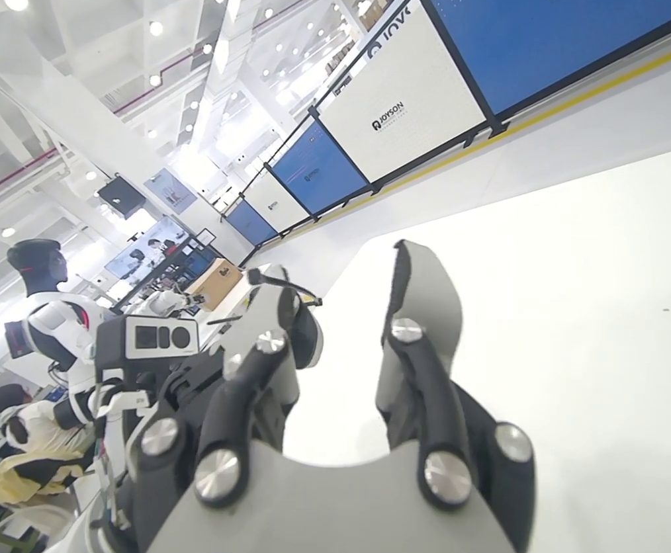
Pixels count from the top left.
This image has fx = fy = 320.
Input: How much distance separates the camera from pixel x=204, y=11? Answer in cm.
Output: 500.1 centimetres.
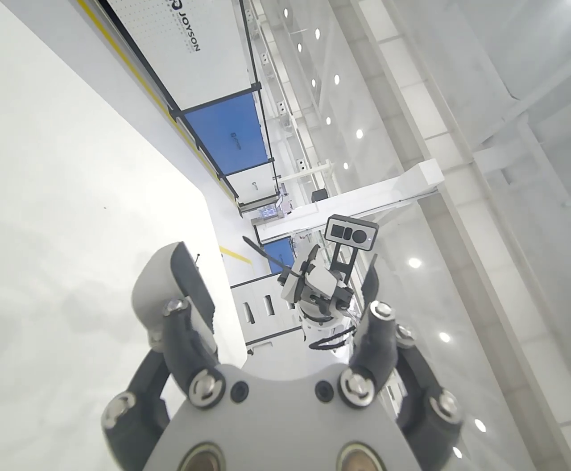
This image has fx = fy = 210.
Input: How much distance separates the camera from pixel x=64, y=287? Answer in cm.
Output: 20.3 centimetres.
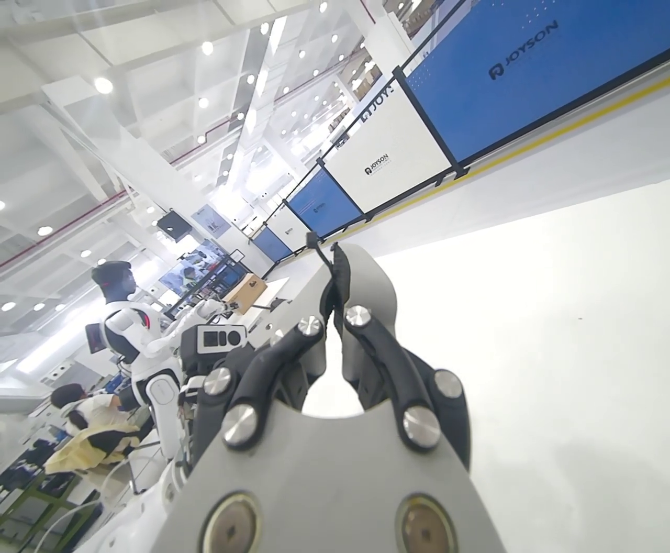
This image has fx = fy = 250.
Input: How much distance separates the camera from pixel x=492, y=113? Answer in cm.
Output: 188.4 centimetres.
